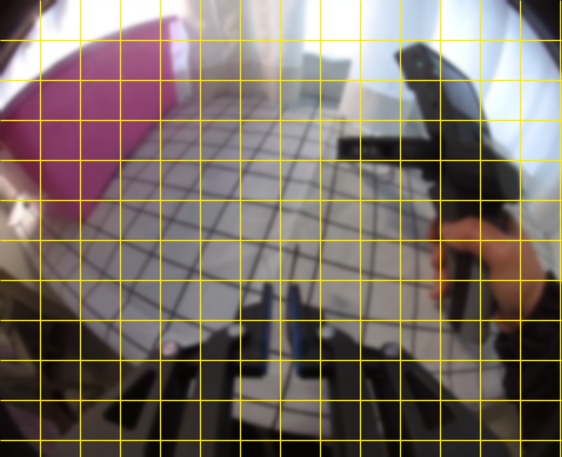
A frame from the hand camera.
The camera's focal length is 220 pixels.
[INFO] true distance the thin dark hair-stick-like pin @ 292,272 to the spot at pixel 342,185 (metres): 0.113
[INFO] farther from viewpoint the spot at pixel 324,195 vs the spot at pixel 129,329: spot at pixel 324,195
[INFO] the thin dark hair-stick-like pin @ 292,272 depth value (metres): 0.162
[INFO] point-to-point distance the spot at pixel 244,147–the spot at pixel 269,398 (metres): 0.256
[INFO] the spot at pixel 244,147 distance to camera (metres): 0.246
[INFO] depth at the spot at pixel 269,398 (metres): 0.111
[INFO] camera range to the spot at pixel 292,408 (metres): 0.107
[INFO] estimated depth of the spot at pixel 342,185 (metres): 0.217
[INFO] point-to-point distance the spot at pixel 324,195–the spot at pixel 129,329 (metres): 0.215
